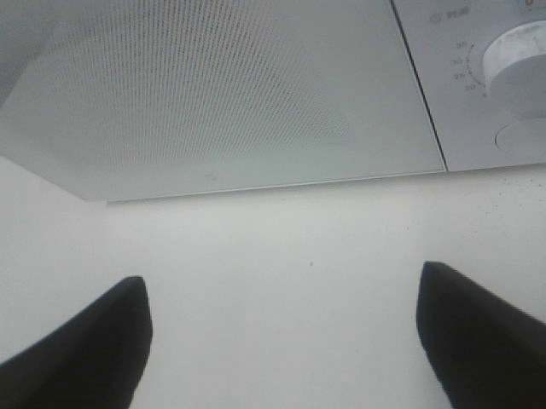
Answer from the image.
Which side of the dial knob do I put my fingers on to slide it closer to the gripper, right or left, in the camera view?
right
If you covered the half of the photo that doesn't show the dial knob, which half would stay visible, left or right?
right
